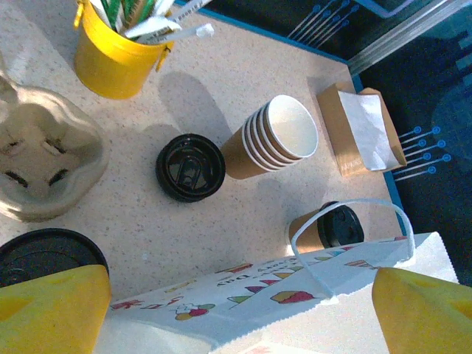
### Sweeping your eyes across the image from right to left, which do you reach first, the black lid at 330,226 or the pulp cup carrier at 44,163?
The black lid

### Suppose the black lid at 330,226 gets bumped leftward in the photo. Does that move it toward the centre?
Yes

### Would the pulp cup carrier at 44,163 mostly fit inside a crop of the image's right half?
No

